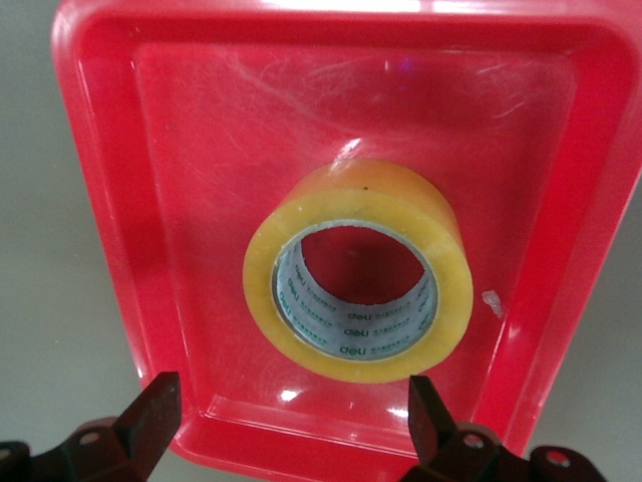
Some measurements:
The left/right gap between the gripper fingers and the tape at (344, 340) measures 2.3 cm right.
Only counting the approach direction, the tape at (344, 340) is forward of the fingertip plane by 5.4 cm.
